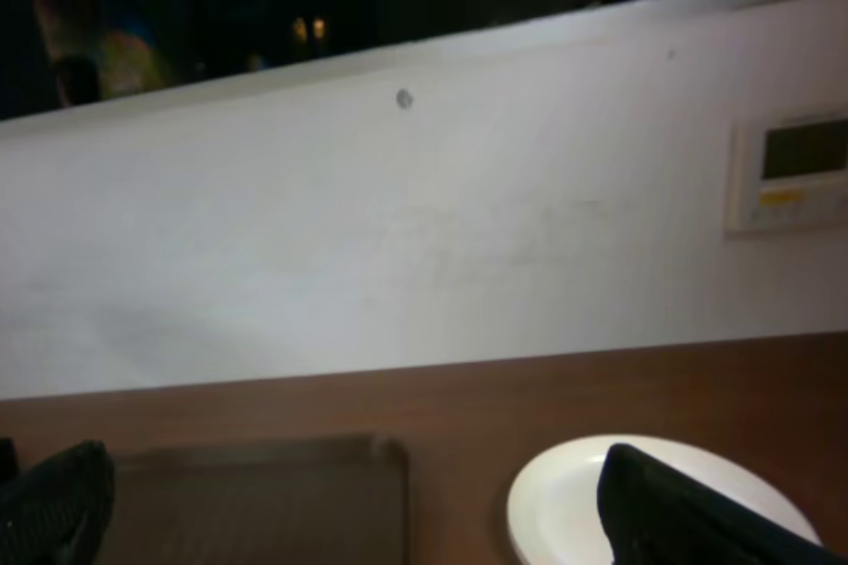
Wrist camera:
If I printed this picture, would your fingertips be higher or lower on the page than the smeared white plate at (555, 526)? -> higher
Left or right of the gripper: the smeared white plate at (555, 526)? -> right
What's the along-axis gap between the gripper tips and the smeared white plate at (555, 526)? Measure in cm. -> 20.4 cm
